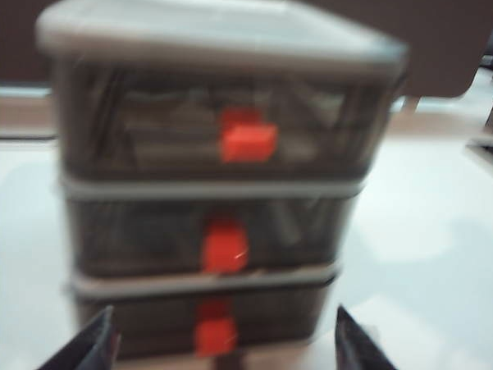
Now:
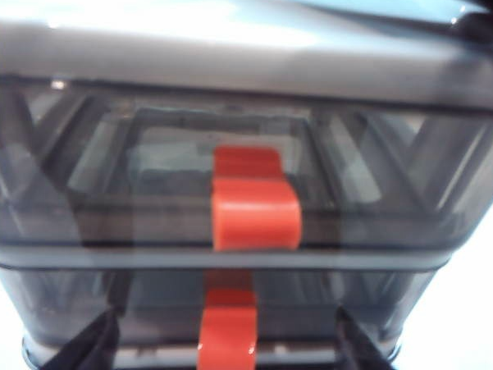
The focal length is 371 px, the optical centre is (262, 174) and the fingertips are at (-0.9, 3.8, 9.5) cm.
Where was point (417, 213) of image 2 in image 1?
[340, 159]
